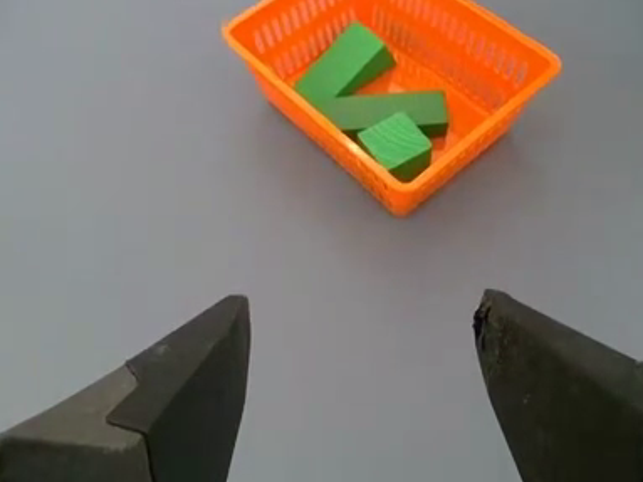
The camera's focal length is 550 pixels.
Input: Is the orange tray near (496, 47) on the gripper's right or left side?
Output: right
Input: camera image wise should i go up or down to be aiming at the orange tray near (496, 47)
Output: up
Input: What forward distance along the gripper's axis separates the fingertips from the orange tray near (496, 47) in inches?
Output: roughly 8.4 inches
